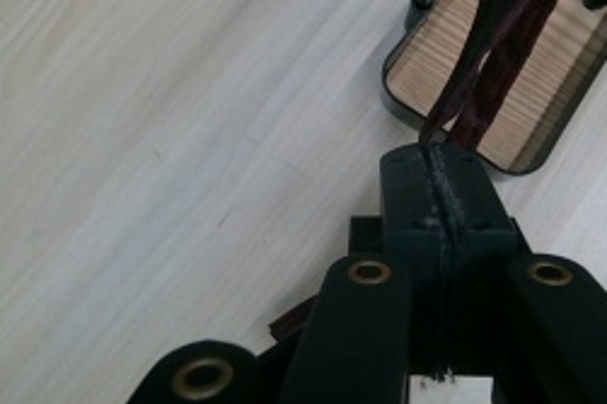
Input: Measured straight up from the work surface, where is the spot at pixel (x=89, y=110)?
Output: 0.0 inches
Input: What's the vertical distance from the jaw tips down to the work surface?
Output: 7.1 inches
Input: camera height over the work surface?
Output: 11.5 inches
